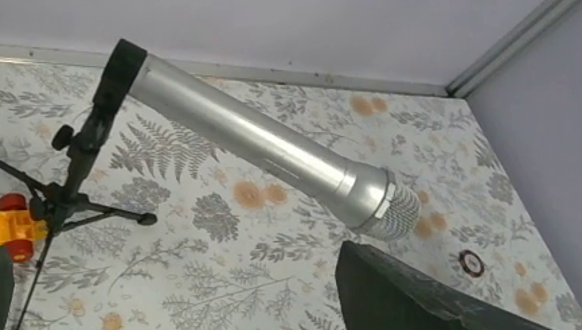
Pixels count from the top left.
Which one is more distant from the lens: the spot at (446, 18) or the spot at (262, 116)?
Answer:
the spot at (446, 18)
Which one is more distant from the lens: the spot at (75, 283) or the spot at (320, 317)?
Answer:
the spot at (320, 317)
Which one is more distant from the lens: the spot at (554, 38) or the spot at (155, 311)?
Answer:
the spot at (554, 38)
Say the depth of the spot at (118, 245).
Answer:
It's 57.2 cm away.
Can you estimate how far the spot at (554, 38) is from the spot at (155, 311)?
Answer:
The distance is about 76.2 cm.
